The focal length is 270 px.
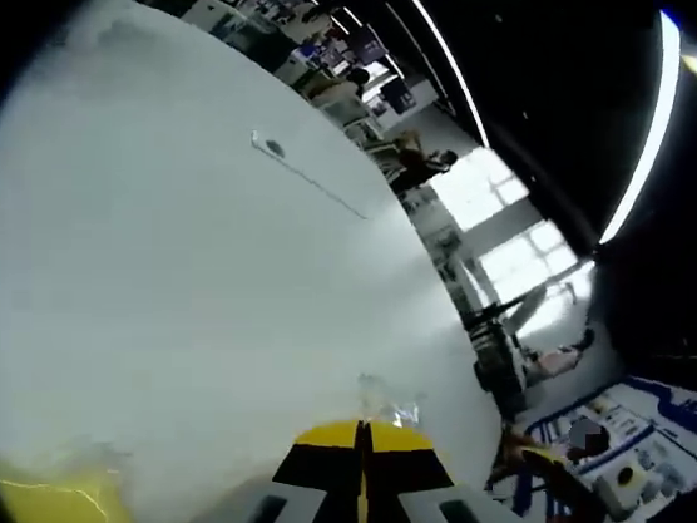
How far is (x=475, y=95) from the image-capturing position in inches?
137.40

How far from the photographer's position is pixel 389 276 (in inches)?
18.27

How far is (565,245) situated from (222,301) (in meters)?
4.83

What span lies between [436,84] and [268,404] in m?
6.13

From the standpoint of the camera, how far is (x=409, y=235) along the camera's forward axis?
32.20 inches

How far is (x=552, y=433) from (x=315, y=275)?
11.421 ft

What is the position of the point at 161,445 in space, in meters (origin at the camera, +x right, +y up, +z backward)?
(-0.096, -0.085, -0.081)

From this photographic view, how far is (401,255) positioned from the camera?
0.61 meters

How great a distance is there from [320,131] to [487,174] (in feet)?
15.47

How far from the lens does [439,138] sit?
494.3cm

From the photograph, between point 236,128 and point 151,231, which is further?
point 236,128

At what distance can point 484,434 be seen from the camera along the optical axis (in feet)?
1.40

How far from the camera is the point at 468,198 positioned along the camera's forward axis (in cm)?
443.8

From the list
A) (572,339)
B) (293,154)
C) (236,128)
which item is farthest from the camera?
(572,339)

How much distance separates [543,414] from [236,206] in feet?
14.59

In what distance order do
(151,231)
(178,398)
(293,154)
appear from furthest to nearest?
(293,154), (151,231), (178,398)

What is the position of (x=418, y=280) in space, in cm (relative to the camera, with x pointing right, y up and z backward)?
(16.4, -4.3, -61.2)

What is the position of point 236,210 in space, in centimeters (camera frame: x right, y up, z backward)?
(-10.6, 5.1, -23.3)

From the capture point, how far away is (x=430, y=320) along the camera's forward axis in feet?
1.73

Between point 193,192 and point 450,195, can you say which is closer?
point 193,192

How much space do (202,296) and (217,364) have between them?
47 mm

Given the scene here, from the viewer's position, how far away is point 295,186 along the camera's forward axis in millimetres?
362

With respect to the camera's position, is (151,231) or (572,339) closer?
(151,231)
